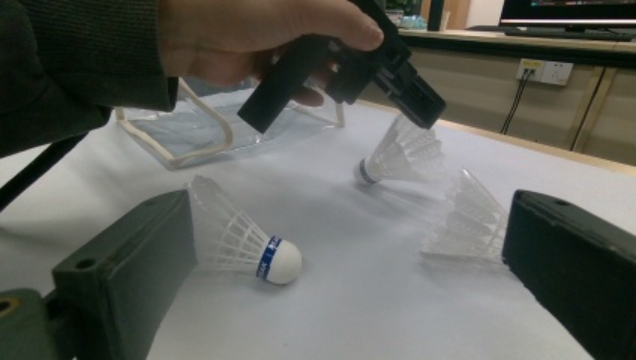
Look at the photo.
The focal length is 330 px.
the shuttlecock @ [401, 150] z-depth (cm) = 28
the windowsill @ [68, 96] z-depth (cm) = Can't see any windowsill.
